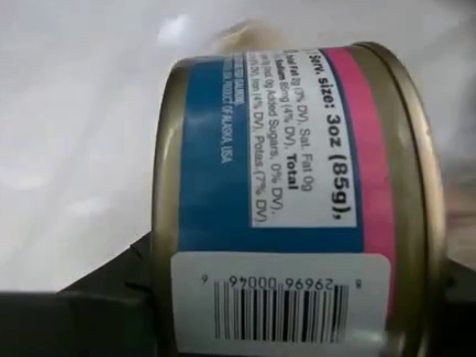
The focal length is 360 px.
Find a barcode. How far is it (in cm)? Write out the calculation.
Pixel: (277, 314)
Endpoints: (215, 311), (347, 314)
Apparent span = √((347 - 215)² + (314 - 311)²) = 132 px
Actual span ≈ 2.3 cm
Depth = focal length · actual span / apparent span = 360 · 2.3 / 132 = 6.3 cm
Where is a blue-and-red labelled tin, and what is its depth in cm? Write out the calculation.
Pixel: (299, 214)
Endpoints: (154, 199), (441, 199)
Apparent span = 441 - 154 = 287 px
Actual span ≈ 5.2 cm
Depth = focal length · actual span / apparent span = 360 · 5.2 / 287 = 6.5 cm
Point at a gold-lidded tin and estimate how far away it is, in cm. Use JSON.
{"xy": [417, 207], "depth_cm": 6.2}
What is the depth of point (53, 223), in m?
0.381
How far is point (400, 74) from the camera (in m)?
0.075
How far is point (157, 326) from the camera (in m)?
0.062
